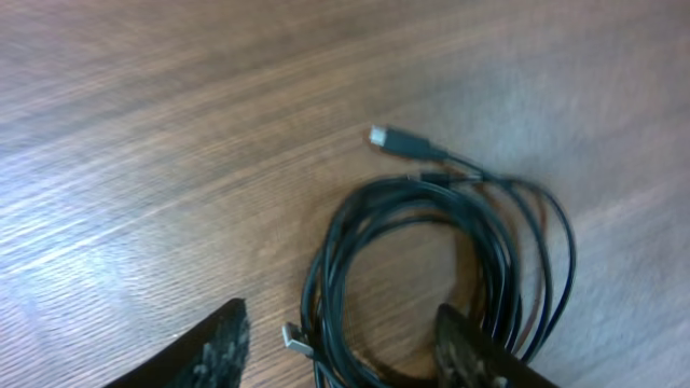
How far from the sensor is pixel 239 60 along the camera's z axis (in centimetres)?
16.7

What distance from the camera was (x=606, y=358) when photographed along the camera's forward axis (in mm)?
219

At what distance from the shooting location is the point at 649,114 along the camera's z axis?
22.3 cm

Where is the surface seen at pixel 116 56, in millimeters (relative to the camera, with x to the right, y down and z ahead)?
(-103, -62, 156)

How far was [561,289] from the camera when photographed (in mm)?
211

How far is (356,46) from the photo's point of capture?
18.0 cm

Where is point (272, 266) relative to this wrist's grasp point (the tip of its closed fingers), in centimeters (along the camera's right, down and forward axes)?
(-3.5, 0.2, 7.8)

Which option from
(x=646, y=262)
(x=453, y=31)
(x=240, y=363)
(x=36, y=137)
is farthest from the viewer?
(x=646, y=262)

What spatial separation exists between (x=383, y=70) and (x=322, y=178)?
0.07 m

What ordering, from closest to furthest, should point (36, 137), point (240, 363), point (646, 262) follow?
point (240, 363)
point (36, 137)
point (646, 262)

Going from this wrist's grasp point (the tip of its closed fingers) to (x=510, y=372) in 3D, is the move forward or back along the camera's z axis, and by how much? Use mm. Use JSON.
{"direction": "back", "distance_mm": 36}

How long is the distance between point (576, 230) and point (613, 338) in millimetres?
77

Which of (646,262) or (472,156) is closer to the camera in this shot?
(472,156)

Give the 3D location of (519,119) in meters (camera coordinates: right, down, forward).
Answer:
(0.100, -0.044, 0.201)

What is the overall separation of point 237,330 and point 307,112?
11.6 centimetres

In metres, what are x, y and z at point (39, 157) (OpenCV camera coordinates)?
(-0.133, -0.016, 0.150)

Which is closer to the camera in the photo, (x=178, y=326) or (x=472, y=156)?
(x=178, y=326)

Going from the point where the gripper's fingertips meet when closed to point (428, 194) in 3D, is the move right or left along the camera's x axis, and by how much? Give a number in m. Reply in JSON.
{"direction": "right", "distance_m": 0.045}

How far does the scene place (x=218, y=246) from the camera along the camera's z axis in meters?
0.17

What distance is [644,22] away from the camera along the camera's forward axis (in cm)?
22.0

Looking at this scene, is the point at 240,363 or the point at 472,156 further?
the point at 472,156

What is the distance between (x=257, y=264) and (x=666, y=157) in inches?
10.48

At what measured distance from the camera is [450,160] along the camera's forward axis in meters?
0.19

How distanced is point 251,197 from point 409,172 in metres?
0.08

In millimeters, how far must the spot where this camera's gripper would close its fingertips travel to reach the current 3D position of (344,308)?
90

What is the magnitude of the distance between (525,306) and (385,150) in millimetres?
126

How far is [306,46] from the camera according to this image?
6.85 inches
